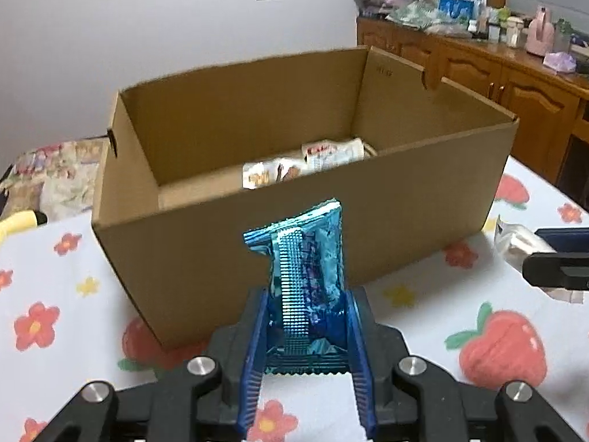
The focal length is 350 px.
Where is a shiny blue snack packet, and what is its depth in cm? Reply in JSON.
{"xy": [306, 309], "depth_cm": 11.1}
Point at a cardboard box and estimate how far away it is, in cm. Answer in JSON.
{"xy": [220, 109], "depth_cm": 37.8}
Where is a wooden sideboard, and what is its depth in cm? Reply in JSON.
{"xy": [562, 111], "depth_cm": 103.7}
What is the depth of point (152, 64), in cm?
174.1
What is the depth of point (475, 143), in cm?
23.0
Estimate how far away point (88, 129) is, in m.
1.76
